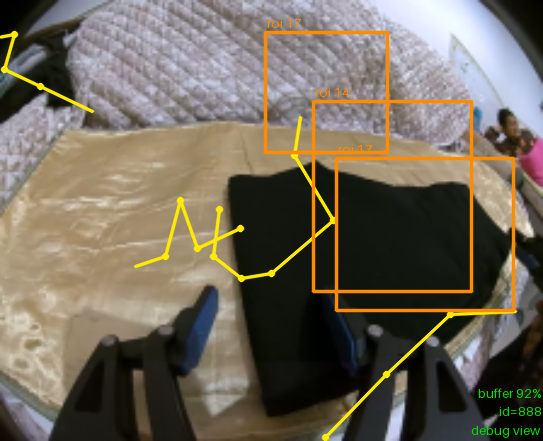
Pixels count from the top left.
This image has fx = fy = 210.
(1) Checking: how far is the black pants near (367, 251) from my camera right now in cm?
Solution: ~15.0cm
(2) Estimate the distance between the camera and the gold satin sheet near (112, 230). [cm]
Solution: ~16.4cm
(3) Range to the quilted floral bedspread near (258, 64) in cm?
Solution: ~35.8cm
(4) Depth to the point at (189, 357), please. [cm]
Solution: ~6.6cm
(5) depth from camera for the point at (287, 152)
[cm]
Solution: ~30.4cm
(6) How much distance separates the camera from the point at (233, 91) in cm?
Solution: ~37.8cm
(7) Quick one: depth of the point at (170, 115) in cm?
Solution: ~37.2cm
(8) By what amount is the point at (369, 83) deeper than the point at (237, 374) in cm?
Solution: ~31.2cm
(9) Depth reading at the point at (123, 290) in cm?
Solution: ~11.7cm
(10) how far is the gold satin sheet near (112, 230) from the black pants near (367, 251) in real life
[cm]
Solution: ~23.2cm
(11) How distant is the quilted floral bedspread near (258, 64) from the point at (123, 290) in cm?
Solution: ~49.1cm
